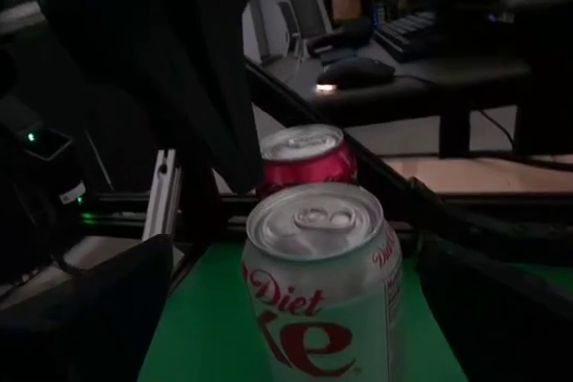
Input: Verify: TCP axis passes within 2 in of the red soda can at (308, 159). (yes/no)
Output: Yes.
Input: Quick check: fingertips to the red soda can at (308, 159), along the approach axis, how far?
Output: 0.093 m.
